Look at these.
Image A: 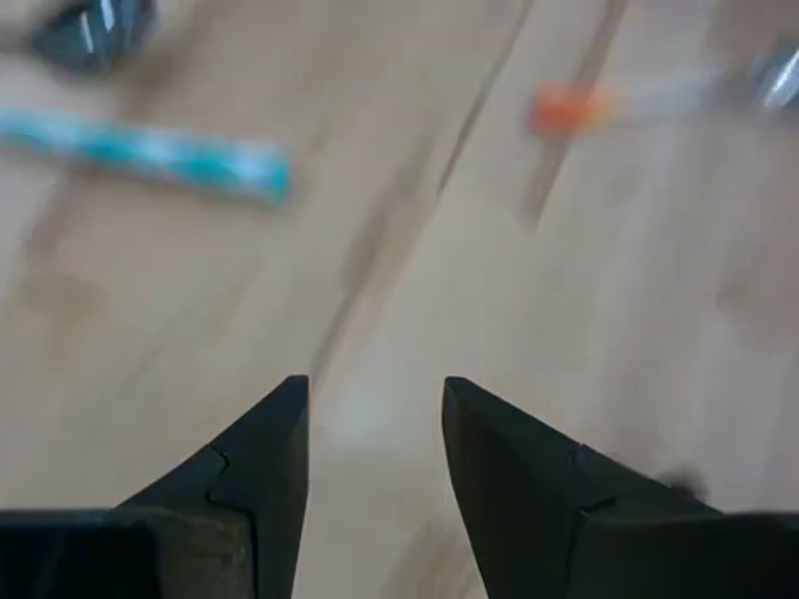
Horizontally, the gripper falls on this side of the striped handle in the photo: right
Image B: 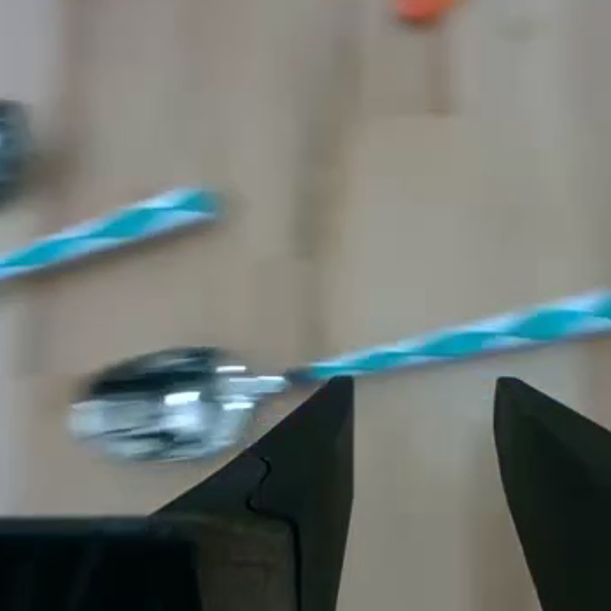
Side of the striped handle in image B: right.
